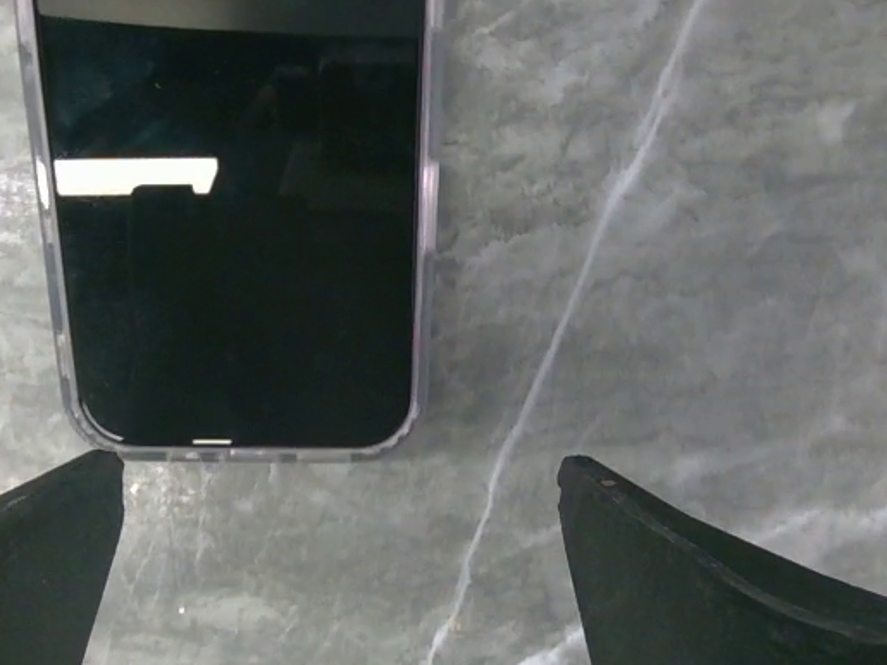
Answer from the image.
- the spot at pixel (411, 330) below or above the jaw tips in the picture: above
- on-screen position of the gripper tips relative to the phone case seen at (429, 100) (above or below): below
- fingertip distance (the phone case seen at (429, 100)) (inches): 3
